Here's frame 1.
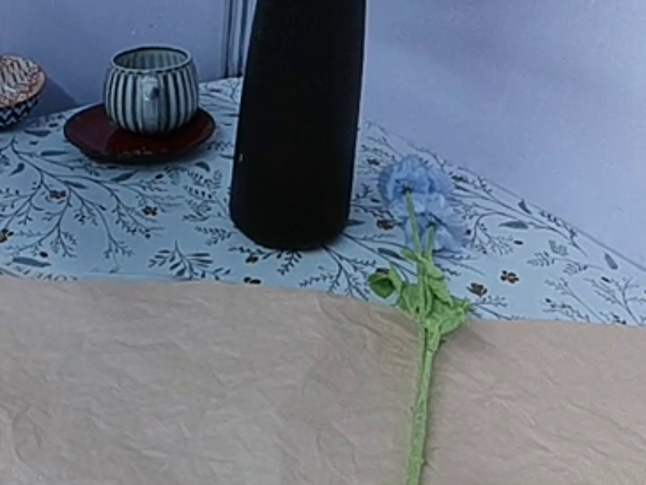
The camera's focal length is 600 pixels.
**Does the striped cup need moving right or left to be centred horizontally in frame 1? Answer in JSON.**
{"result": "right"}

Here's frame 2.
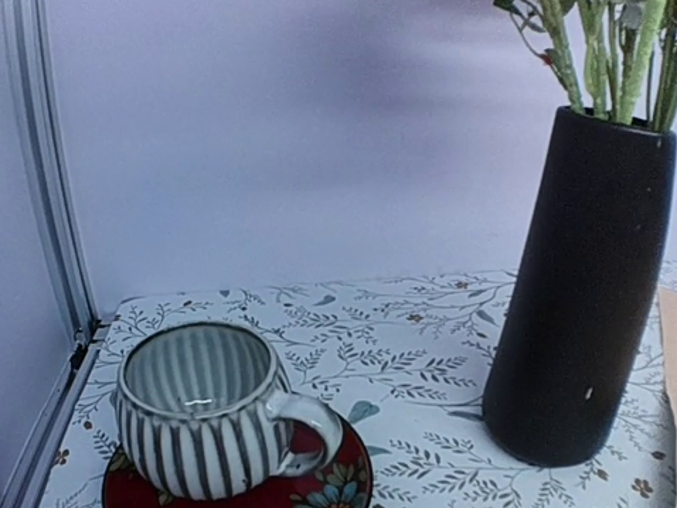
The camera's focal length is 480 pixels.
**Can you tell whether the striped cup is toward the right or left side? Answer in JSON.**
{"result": "left"}

